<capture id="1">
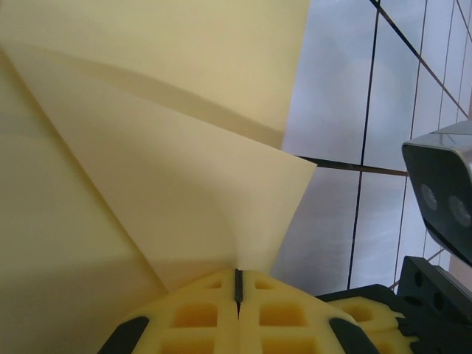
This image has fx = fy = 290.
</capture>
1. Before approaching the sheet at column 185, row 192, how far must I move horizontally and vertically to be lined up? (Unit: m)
left by 0.016 metres, up by 0.031 metres
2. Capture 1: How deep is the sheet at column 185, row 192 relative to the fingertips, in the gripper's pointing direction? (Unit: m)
about 0.005 metres
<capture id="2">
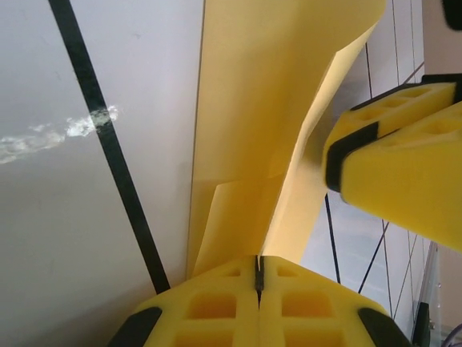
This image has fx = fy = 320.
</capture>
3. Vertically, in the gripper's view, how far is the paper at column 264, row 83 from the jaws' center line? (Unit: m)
up by 0.047 metres
